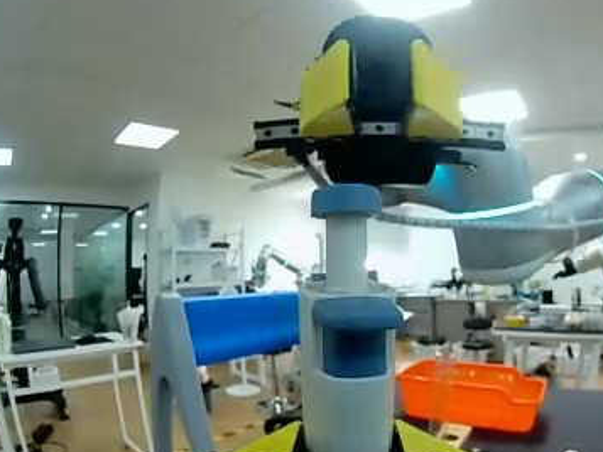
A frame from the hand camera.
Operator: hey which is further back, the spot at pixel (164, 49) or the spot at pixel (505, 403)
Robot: the spot at pixel (164, 49)
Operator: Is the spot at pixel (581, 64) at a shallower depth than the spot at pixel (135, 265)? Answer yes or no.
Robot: yes
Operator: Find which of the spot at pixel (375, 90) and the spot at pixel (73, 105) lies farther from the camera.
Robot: the spot at pixel (73, 105)
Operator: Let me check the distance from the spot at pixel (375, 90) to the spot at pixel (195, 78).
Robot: 2.89 m
